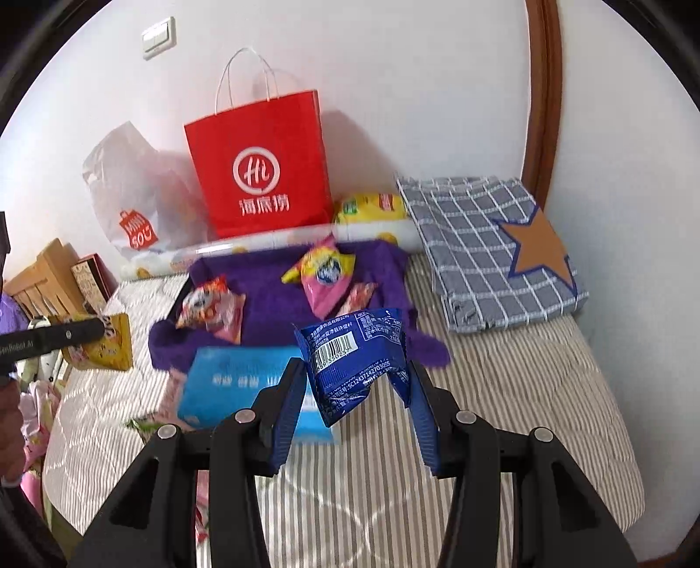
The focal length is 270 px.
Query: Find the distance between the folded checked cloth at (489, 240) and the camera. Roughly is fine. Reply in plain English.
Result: Estimated at 40 centimetres.
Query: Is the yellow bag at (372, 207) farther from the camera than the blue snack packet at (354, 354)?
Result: yes
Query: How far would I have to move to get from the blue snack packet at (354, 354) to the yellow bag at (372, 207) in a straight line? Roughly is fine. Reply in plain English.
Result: I get 43 centimetres.
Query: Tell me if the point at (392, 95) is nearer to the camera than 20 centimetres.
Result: no
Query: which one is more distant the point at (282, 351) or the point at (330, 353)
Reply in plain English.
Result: I think the point at (282, 351).
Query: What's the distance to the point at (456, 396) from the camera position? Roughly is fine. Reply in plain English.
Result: It's 26 centimetres away.
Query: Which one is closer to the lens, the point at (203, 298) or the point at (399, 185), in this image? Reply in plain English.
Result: The point at (203, 298), it seems.
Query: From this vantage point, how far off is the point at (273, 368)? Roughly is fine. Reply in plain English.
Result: The point at (273, 368) sits about 24 centimetres away.
